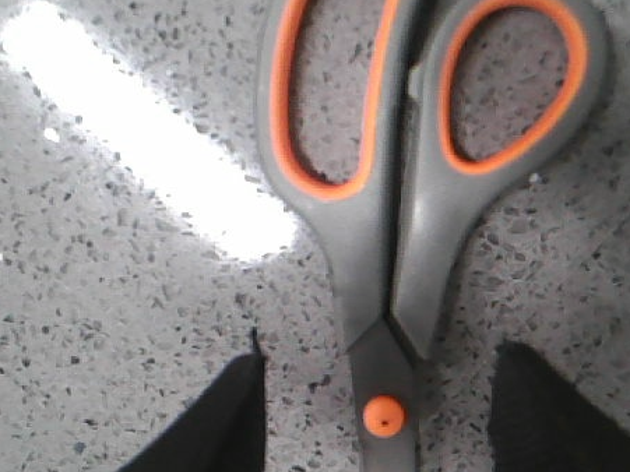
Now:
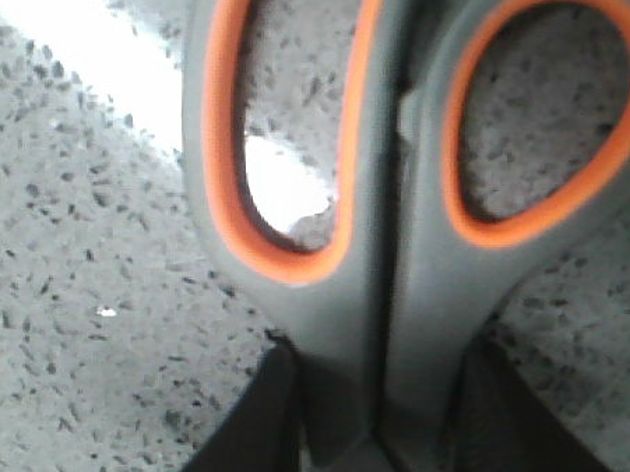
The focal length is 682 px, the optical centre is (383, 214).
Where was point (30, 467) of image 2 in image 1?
[127, 337]
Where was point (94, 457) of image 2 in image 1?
[178, 329]
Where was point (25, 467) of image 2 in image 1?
[123, 338]
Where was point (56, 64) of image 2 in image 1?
[174, 30]
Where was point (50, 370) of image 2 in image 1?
[151, 259]
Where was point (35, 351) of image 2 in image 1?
[140, 243]
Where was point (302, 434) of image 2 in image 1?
on the gripper
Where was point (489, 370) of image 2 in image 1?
on the gripper
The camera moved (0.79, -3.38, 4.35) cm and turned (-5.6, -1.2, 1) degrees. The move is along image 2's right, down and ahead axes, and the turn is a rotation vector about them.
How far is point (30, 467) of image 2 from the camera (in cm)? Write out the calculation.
Match in image 1: (127, 337)
Lens distortion: small
Corrected for the turn = (127, 337) rotated by (5.6, 1.2, -1) degrees = (148, 273)
Parallax in y = 273 - 467 = -194 px
Pixels from centre = 273 - 214 = 59 px
Depth = (focal length * move down - pixels from centre * move ahead) / parallax = (682 * (-3.38) - 59 * 4.35) / (-194) = (-2305.16 - 256.65) / (-194) = -2561.81 / (-194) = 13.2 cm
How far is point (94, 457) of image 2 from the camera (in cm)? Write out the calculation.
Match in image 1: (178, 329)
Lens distortion: small
Corrected for the turn = (178, 329) rotated by (5.6, 1.2, -1) degrees = (197, 264)
Parallax in y = 264 - 457 = -193 px
Pixels from centre = 264 - 214 = 50 px
Depth = (focal length * move down - pixels from centre * move ahead) / parallax = (682 * (-3.38) - 50 * 4.35) / (-193) = (-2305.16 - 217.5) / (-193) = -2522.66 / (-193) = 13.1 cm
